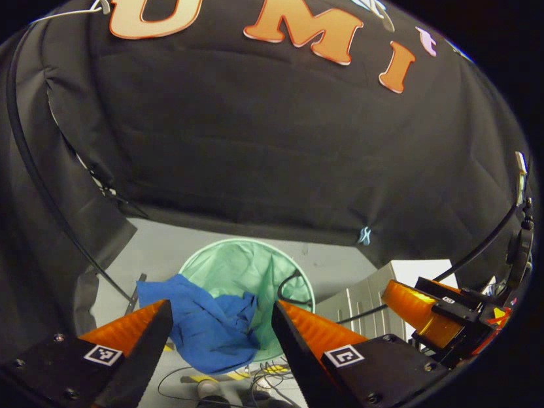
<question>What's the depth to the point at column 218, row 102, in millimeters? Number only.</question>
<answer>596</answer>
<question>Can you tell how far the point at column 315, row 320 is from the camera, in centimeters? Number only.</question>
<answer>11.6</answer>
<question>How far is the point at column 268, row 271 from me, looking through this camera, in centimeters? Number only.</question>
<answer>62.6</answer>
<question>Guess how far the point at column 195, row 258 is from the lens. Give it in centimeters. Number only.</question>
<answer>49.2</answer>
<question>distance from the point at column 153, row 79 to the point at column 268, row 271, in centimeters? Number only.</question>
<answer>78.3</answer>
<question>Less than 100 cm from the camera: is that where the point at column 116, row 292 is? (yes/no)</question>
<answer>Yes</answer>
